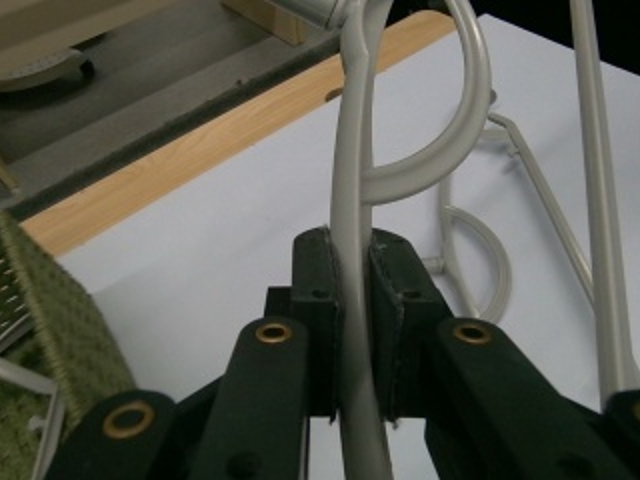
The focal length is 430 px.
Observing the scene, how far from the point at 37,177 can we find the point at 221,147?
113.8 centimetres

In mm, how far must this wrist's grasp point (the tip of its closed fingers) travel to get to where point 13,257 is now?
229

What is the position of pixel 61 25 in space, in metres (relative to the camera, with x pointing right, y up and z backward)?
(-0.720, 0.598, -1.162)

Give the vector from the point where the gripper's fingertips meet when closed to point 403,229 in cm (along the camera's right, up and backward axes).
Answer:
(6.7, 1.6, -27.3)

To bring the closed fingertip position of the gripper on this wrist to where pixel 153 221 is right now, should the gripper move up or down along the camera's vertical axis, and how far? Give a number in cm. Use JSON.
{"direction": "up", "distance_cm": 2.5}

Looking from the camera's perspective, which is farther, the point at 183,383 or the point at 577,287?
the point at 577,287

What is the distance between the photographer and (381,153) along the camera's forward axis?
44.5 cm

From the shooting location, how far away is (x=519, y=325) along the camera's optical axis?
32.7cm

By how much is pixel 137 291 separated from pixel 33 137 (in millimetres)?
1425

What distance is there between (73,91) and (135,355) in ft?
5.328

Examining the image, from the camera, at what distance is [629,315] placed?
325 mm

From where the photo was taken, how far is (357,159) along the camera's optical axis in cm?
9.9

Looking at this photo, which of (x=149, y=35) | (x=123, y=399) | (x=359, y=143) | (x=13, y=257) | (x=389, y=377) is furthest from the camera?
(x=149, y=35)

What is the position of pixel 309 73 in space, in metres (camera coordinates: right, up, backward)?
(-0.015, 0.218, -0.562)

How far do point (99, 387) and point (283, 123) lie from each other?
1.176ft

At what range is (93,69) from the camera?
64.76 inches

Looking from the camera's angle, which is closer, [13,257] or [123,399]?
[123,399]

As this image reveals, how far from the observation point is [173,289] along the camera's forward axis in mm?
364

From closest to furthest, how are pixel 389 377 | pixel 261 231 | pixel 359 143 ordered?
pixel 389 377 → pixel 359 143 → pixel 261 231

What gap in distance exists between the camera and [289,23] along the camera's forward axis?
1623mm

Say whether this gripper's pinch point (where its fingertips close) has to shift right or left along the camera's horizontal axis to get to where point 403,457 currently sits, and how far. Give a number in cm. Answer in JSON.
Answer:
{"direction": "right", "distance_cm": 4.7}

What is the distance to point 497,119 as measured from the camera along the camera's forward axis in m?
0.439

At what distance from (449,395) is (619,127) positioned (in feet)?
1.604

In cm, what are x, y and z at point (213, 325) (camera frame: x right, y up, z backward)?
(-8.5, -6.8, -34.1)

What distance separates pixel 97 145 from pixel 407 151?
1274 millimetres

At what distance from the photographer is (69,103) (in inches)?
60.83

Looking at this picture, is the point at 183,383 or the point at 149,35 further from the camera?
the point at 149,35
